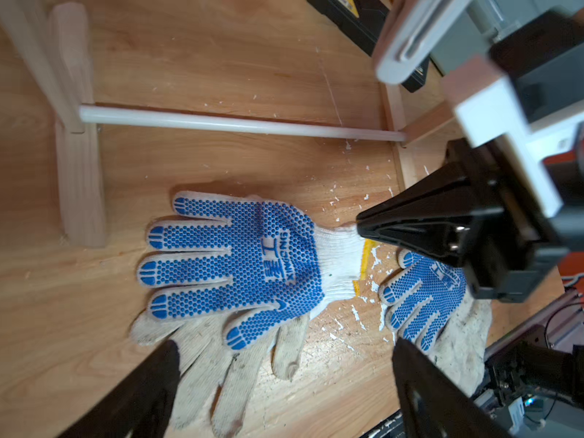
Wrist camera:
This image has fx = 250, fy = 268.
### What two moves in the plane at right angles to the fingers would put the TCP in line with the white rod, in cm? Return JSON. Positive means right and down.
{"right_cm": -17.1, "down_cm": -6.2}

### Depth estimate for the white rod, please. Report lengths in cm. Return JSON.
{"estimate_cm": 22.0}

